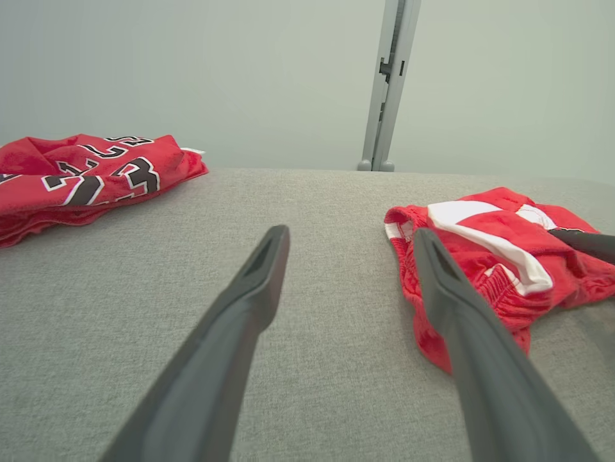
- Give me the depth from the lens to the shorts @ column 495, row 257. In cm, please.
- About 20.9 centimeters
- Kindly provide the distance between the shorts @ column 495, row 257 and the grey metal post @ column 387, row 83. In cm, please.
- About 69.8 centimeters
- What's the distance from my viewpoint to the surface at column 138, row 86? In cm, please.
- About 72.3 centimeters
